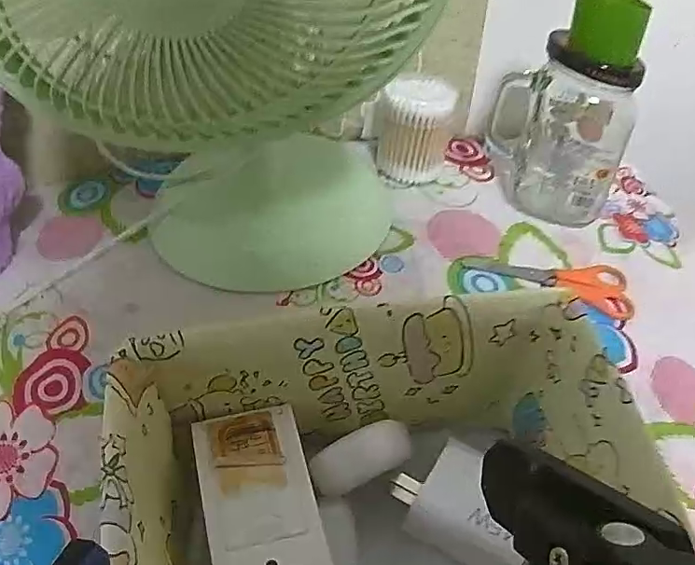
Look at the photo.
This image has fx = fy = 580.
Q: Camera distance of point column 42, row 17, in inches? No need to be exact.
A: 7 inches
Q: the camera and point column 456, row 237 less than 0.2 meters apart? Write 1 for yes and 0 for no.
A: 0
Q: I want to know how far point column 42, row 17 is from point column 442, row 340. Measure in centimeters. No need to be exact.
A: 21 centimeters
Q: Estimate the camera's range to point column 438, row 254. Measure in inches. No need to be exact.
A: 16 inches
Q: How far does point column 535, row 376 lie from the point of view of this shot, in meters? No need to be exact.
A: 0.26 meters
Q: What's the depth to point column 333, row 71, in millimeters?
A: 235 millimeters
